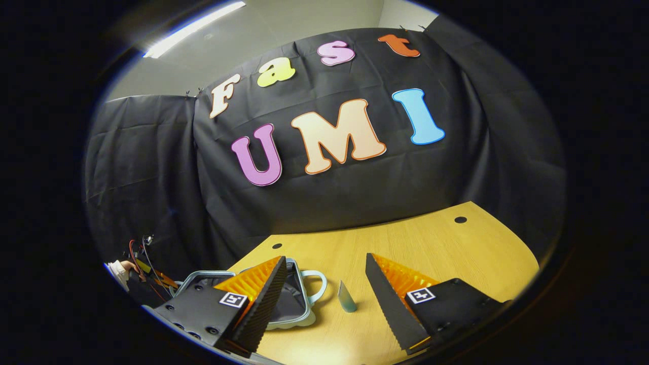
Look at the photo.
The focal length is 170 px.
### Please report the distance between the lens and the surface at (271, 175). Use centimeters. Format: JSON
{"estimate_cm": 74.5}

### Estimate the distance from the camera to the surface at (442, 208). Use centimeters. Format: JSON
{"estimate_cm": 62.9}

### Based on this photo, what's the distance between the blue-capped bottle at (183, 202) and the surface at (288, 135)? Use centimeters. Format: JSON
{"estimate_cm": null}

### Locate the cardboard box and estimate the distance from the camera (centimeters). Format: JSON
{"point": null, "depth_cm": null}

